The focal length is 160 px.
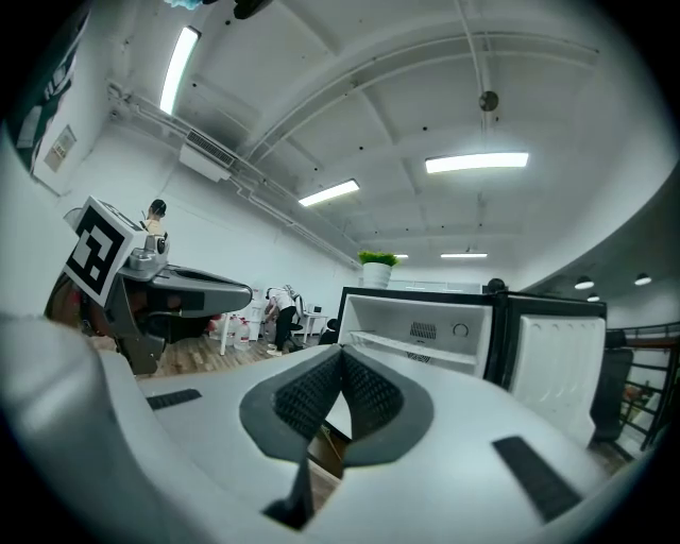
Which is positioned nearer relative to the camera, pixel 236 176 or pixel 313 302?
pixel 236 176

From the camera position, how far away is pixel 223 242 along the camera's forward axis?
2.80 m

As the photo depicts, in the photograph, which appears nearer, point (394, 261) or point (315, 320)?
point (394, 261)

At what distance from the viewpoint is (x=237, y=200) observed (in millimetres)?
2987

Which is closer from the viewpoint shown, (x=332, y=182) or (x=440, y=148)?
(x=440, y=148)

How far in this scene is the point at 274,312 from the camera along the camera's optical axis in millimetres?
3179

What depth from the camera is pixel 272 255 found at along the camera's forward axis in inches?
145.96

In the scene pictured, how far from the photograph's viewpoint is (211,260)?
261.8cm

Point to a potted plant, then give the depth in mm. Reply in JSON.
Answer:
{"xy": [377, 267], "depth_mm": 530}

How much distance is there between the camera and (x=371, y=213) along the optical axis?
427.2 centimetres

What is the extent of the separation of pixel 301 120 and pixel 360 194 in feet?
7.07

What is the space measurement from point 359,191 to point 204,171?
320.1cm

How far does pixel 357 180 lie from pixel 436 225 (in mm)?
2606

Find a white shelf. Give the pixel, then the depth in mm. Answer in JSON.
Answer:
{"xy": [409, 347], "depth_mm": 359}

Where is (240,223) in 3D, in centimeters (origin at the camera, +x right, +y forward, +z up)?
(-216.3, 307.8, 95.2)

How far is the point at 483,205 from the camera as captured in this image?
8.891 feet

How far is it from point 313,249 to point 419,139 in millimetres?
3749

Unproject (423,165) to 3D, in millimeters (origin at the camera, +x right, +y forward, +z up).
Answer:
(1466, 2368, 1815)

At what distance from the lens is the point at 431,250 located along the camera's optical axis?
5.38m
